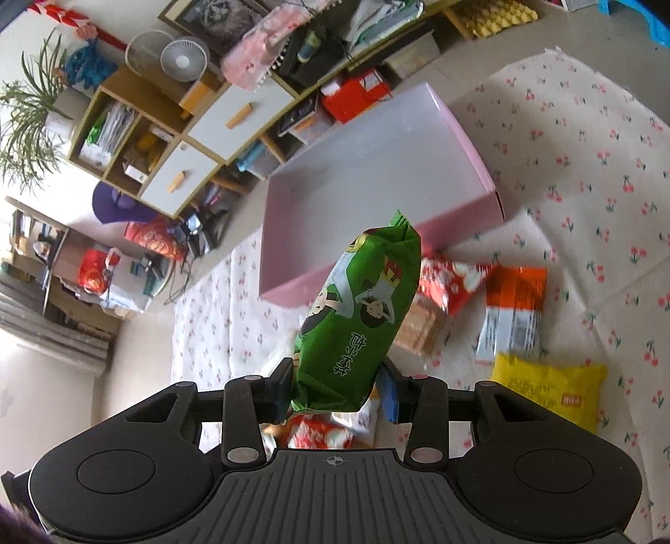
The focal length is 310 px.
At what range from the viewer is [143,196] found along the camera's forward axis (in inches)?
43.94

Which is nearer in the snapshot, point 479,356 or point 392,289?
point 392,289

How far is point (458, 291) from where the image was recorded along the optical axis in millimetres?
224

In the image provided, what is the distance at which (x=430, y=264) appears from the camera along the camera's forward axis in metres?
0.253

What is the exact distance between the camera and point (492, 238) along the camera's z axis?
245 mm

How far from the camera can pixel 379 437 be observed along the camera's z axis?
0.793 feet

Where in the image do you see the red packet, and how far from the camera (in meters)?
(448, 280), 0.230 meters

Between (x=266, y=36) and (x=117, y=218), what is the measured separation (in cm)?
103.1

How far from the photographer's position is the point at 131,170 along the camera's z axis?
1.026 m

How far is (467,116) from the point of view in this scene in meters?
0.302

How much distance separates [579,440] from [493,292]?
18.2 cm

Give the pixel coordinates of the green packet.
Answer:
(360, 318)

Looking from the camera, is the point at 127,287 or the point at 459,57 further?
the point at 127,287

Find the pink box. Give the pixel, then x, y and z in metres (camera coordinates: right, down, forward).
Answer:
[377, 184], at (0.048, -0.122, 0.350)

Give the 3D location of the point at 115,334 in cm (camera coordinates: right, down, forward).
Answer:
(-180.4, 37.1, 207.4)

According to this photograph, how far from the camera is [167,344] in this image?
4.474ft

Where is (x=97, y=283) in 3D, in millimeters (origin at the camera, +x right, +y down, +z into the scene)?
(-1384, -28, 1426)

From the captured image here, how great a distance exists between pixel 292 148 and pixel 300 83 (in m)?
0.319

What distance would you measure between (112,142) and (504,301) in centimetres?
129.7

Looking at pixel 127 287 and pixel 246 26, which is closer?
pixel 246 26
